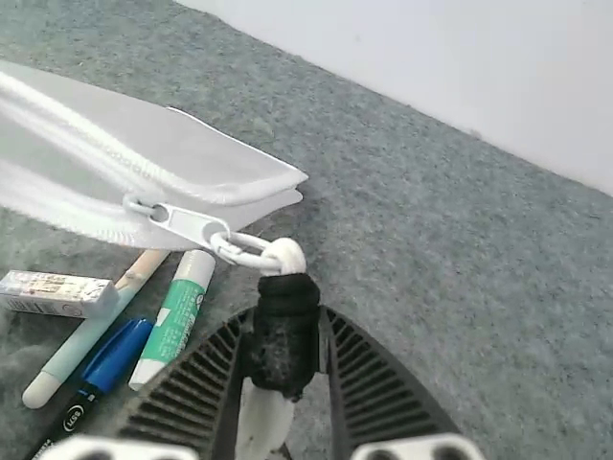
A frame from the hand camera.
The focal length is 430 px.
Prompt: How far from the camera would you say the spot at pixel (444, 88) is in inches?
Response: 16.0 inches.

Prompt: What is the true 3D distance from the spot at pixel (525, 282) to the spot at pixel (388, 206) in inches?
Response: 4.4 inches.

Prompt: Which of the spot at pixel (174, 46) and the spot at pixel (388, 206) is at the front, depth-wise?
Response: The spot at pixel (388, 206).

